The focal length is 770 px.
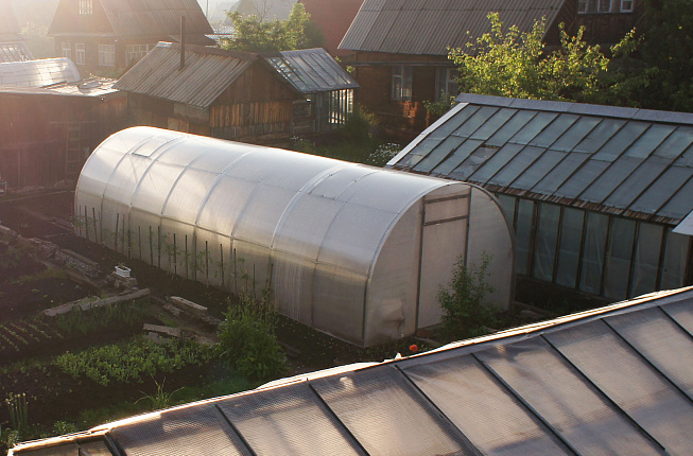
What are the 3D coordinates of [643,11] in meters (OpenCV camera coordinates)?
(11.44, -8.36, 29.65)

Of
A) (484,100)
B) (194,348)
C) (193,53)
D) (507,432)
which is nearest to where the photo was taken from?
(507,432)

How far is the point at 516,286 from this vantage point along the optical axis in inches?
614

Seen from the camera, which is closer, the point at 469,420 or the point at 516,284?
the point at 469,420

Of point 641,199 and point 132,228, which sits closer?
point 641,199

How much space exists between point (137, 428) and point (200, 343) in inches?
295

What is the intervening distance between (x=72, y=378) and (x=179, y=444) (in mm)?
6731

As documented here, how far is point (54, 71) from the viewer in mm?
33960

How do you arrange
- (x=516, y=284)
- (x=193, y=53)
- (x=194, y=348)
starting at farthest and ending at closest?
(x=193, y=53) → (x=516, y=284) → (x=194, y=348)

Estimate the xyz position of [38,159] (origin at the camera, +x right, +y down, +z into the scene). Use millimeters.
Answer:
(-9133, -2030, 22905)

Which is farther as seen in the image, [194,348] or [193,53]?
[193,53]

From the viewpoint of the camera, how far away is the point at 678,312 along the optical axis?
834 cm

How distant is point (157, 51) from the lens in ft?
93.0

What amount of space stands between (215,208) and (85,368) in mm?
4741

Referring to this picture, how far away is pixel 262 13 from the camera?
70440 millimetres

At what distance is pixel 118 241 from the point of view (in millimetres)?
17524

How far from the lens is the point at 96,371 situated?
1157 centimetres

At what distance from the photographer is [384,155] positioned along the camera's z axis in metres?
26.9

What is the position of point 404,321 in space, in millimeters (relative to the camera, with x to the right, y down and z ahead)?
(1023, 1645, 13460)

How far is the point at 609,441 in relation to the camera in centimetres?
650

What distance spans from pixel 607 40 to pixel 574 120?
14.0m

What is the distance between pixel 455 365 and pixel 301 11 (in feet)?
118

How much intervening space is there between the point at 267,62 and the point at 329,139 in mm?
4166
